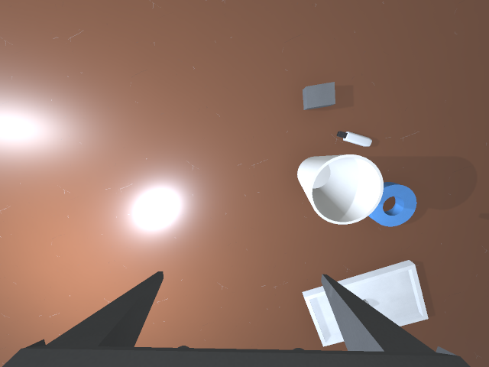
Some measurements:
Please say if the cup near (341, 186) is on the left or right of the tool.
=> right
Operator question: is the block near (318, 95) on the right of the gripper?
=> yes
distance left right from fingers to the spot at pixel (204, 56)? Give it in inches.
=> left 2.3in
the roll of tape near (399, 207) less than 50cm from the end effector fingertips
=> yes
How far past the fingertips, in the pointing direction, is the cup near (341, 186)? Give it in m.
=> 0.167m
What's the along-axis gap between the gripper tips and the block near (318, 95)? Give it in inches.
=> 7.6in
